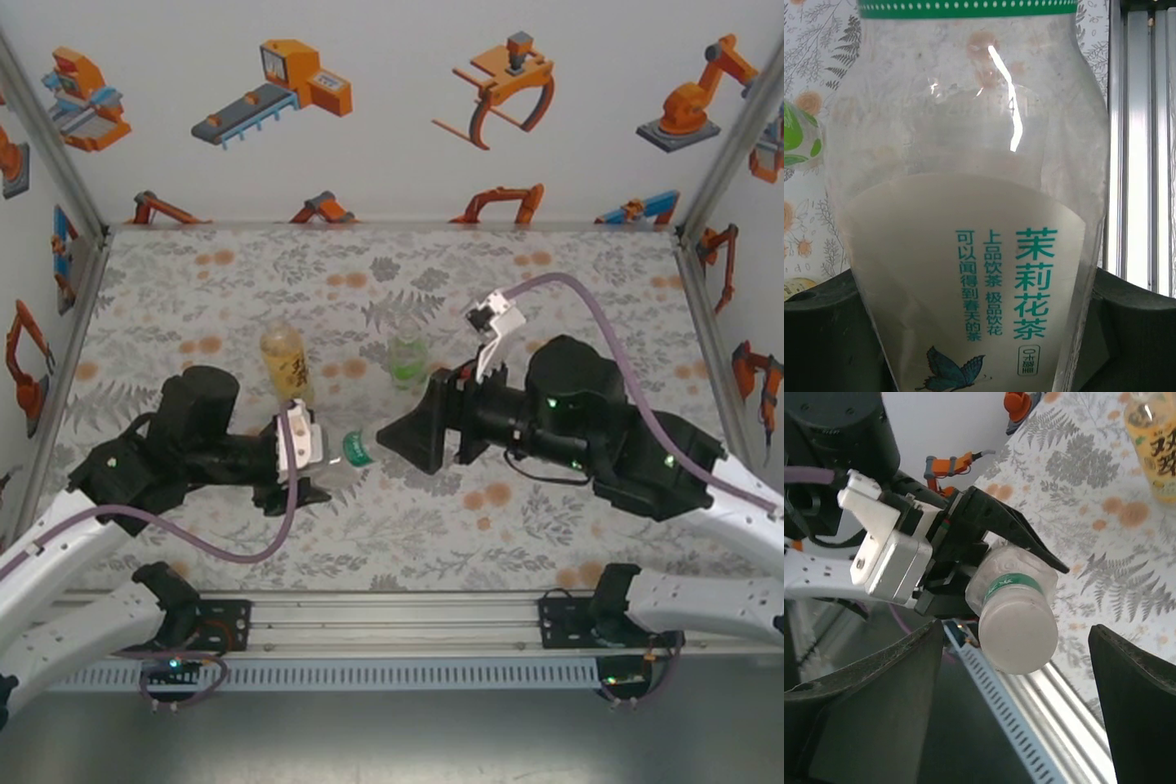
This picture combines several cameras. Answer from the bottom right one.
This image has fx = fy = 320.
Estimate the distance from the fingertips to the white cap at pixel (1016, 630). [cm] 0.7 cm
